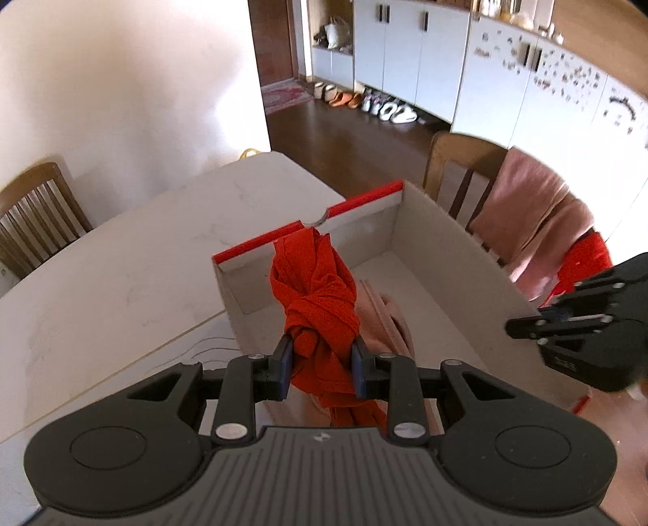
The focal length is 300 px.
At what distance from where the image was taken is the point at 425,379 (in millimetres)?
89

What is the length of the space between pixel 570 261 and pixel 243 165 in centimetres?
61.2

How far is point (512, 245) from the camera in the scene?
53.3cm

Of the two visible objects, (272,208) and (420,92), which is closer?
(272,208)

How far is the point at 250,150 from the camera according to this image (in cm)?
130.3

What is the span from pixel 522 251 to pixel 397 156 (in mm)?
1483

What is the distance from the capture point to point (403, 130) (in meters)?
2.011

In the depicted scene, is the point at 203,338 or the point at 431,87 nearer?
the point at 203,338

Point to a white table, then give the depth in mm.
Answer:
(122,263), 397 mm

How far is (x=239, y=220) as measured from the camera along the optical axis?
1.423 ft

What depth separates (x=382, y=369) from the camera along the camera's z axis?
0.332 feet

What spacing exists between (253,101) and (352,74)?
1523mm

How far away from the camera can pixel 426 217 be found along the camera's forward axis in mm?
292

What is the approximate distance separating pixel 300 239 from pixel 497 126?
1.852 meters

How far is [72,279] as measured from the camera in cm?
38.2

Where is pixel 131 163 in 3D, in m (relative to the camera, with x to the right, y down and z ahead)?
(-0.747, -0.421, 0.978)

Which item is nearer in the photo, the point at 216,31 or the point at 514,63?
the point at 216,31

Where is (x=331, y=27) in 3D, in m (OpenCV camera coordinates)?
(0.095, -2.186, 2.083)

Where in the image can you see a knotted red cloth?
(316, 300)

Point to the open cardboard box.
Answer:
(438, 239)
